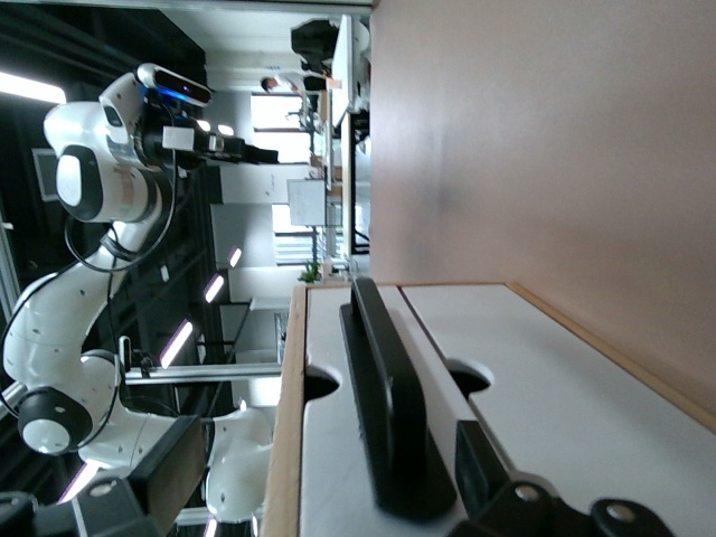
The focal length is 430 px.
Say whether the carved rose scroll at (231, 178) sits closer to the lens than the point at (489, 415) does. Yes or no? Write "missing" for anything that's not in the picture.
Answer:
missing
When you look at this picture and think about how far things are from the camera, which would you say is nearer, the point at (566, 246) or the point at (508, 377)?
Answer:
The point at (508, 377).
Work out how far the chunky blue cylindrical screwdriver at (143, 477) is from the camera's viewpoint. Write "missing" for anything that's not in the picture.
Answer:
missing
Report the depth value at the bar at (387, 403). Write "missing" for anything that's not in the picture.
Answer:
15.8 centimeters.
